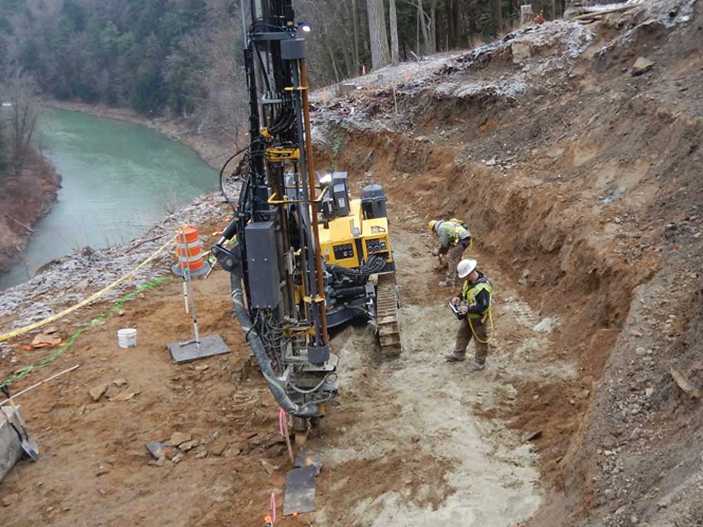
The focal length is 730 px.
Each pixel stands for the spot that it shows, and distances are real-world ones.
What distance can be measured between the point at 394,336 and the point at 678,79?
7303mm

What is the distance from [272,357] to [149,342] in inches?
148

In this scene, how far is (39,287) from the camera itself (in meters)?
13.5

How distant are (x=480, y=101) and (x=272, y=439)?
1187 cm

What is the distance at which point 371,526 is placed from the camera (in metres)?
6.75

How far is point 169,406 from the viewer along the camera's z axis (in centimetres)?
920

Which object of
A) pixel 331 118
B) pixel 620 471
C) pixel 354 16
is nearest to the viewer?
pixel 620 471

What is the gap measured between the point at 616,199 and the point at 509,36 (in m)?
10.1

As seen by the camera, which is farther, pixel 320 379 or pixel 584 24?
pixel 584 24

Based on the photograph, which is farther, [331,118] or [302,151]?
[331,118]

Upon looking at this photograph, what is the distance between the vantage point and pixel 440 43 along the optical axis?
3256 centimetres

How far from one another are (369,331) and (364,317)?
0.22 m

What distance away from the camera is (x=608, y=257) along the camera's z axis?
965cm

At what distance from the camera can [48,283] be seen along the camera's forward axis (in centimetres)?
1364

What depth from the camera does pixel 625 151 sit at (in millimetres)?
12024

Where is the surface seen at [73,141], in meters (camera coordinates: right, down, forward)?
(-20.10, -8.85, 55.12)

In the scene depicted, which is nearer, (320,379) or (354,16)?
(320,379)

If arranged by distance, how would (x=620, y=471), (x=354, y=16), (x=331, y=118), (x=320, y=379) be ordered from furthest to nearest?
(x=354, y=16) → (x=331, y=118) → (x=320, y=379) → (x=620, y=471)

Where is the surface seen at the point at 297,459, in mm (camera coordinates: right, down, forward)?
(-562, 2081, 7829)

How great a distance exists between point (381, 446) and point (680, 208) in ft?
17.2

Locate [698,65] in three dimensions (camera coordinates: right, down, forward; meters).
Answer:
(6.19, -3.54, 12.56)

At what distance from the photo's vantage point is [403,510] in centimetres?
688

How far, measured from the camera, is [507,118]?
16746 mm
